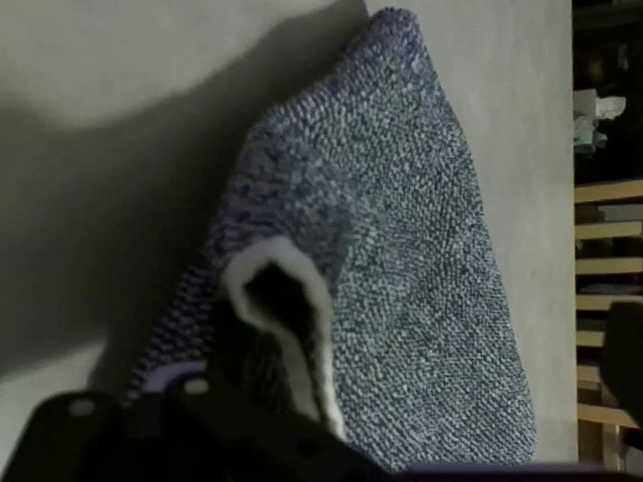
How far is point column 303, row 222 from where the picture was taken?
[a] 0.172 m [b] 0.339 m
a
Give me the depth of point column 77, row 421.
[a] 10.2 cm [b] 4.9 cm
a
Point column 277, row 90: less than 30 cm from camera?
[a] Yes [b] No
a
